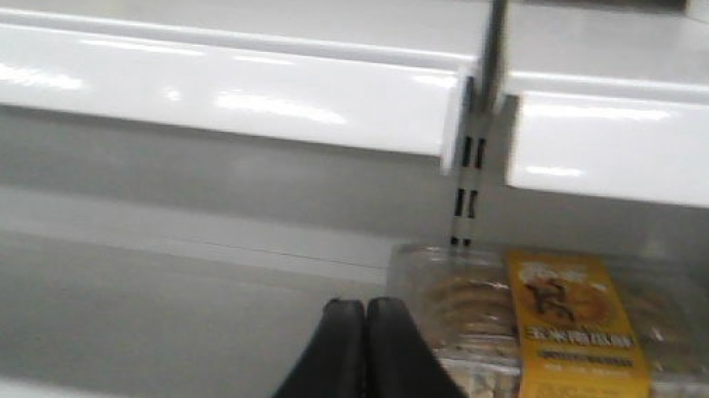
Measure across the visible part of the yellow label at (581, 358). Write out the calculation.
True span ≈ 7.3 cm
Edges: (522, 360), (643, 357)
Span in pixels = √((643 − 522)² + (360 − 357)²) = 121 px
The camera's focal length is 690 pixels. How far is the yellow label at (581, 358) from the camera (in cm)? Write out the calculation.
Distance from the camera = focal length × true span ÷ span in pixels = 690 × 7.3 ÷ 121 = 41.6 cm
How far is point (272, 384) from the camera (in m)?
0.530
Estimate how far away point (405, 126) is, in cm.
22.8
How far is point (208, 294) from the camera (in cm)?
64.5
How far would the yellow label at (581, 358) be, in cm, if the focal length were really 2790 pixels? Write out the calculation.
Distance from the camera = focal length × true span ÷ span in pixels = 2790 × 7.3 ÷ 121 = 168.3 cm
